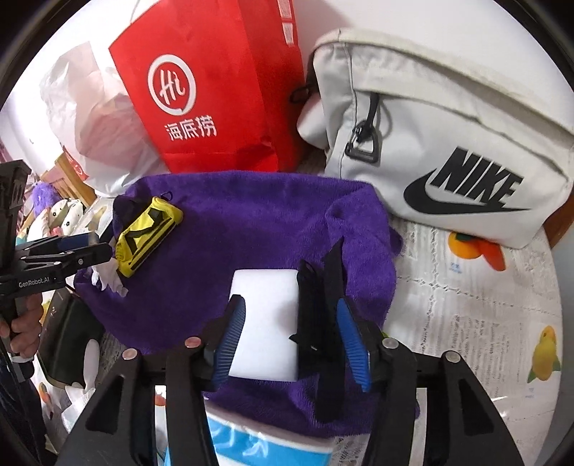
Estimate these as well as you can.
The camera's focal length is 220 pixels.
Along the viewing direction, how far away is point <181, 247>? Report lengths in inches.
9.1 inches
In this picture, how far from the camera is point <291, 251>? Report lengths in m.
0.204 meters
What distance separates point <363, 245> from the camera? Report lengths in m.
0.158 meters
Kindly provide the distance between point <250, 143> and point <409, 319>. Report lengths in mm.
233 millimeters
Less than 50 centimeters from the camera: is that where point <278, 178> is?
yes
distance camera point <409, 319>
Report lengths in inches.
6.1 inches
